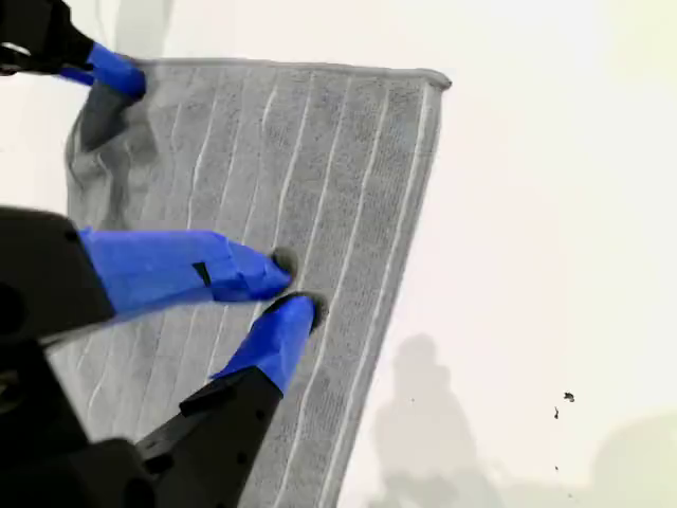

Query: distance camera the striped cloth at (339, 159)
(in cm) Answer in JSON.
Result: {"value_cm": 22.2}
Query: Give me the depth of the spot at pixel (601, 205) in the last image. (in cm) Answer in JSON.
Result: {"value_cm": 18.0}
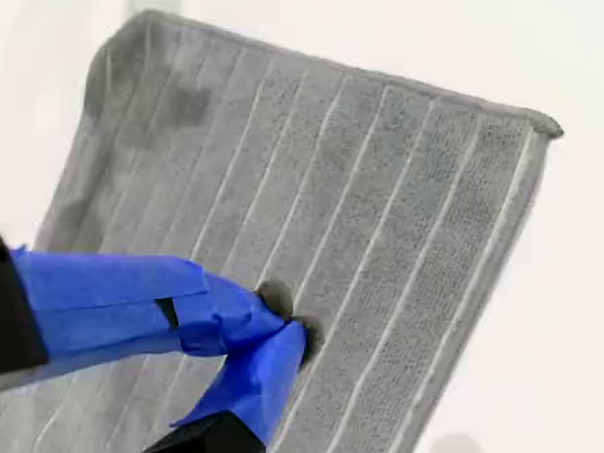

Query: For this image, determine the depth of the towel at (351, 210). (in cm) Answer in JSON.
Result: {"value_cm": 25.2}
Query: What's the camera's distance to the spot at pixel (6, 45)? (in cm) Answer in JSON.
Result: {"value_cm": 46.9}
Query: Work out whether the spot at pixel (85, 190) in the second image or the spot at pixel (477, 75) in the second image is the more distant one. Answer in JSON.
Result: {"value": "spot at pixel (85, 190) in the second image"}
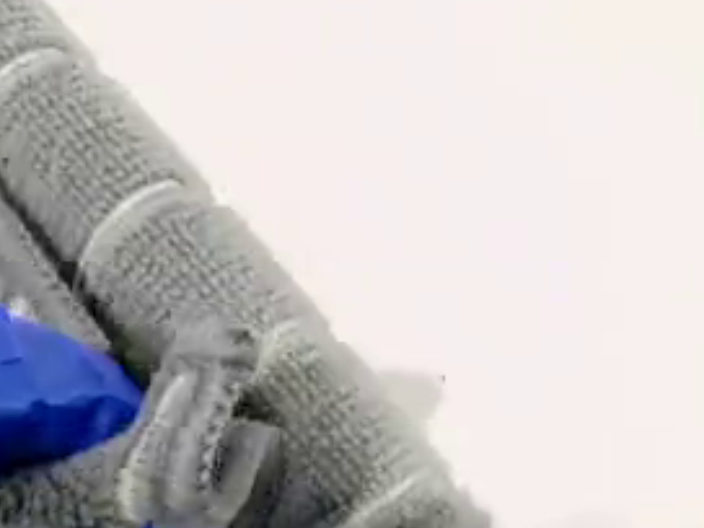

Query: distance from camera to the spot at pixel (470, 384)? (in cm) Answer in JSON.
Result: {"value_cm": 14.2}
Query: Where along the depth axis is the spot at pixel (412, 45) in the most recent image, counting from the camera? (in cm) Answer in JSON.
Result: {"value_cm": 13.4}
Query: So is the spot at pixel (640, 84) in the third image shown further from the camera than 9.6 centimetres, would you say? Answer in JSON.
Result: {"value": true}
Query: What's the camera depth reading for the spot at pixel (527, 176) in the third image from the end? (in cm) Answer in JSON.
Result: {"value_cm": 19.4}
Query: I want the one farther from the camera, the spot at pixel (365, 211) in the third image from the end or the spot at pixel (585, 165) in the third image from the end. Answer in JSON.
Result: {"value": "spot at pixel (365, 211) in the third image from the end"}
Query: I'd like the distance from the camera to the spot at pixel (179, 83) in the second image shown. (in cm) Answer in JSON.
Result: {"value_cm": 33.4}
